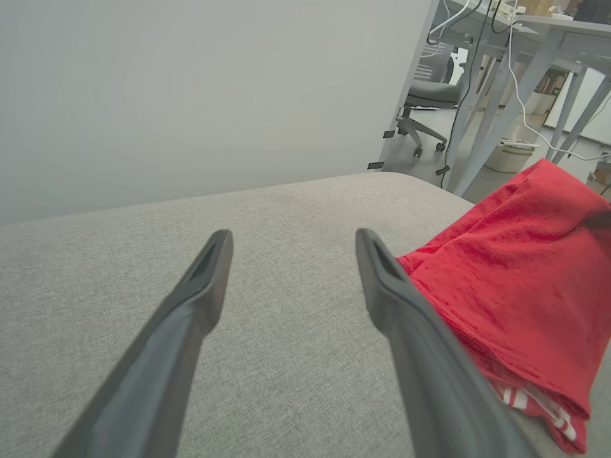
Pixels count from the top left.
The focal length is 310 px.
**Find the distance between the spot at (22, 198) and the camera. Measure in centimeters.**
It's roughly 46.3 cm from the lens.

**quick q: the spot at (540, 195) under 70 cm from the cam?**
yes

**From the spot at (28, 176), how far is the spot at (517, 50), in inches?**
My estimate is 60.1 in.

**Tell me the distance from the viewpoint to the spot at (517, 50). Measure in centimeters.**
I'd estimate 115.1 cm.

